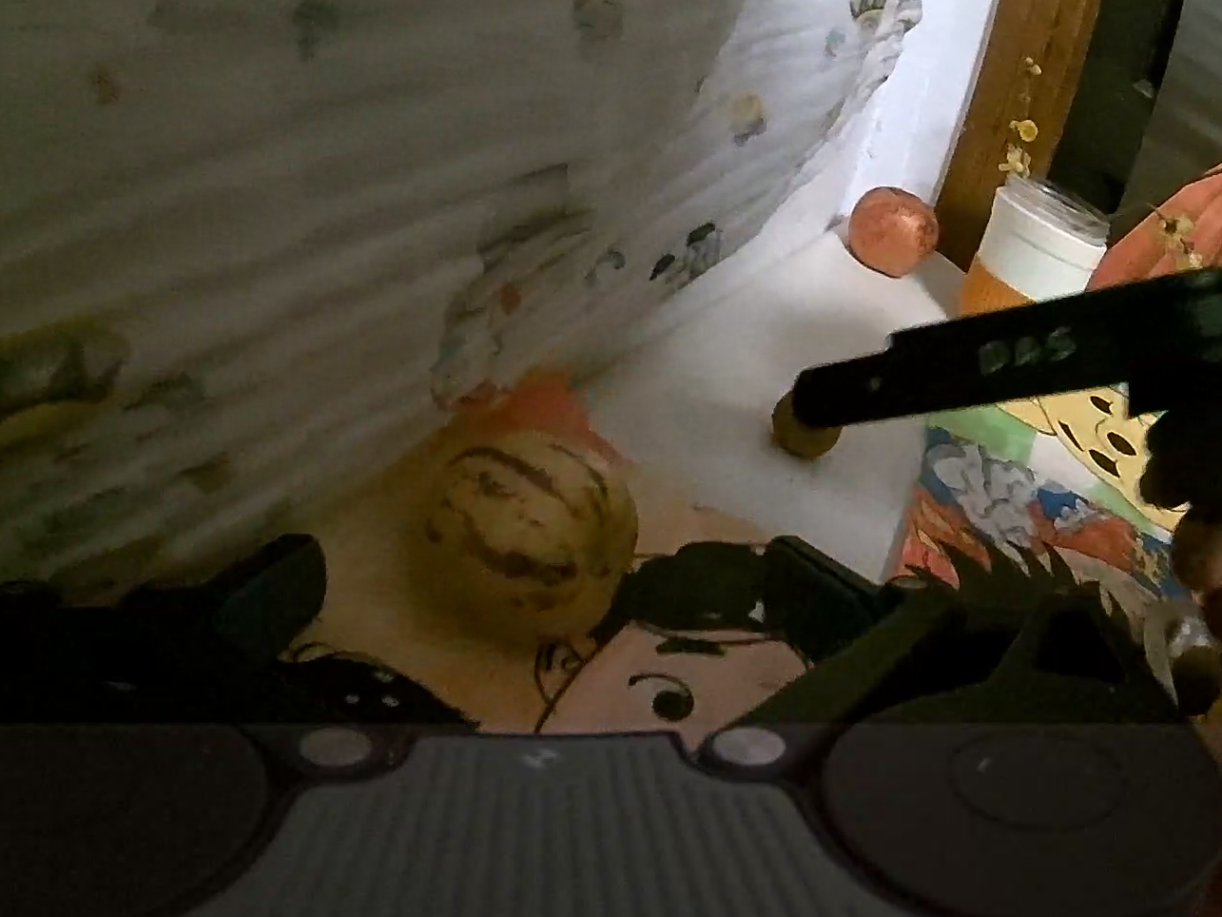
1. teleop here, will the speckled tan round fruit at (527, 542) fit between the pads at 1.1in open?
no
2. From the camera, how far is the speckled tan round fruit at (527, 542) (inches)?
5.6
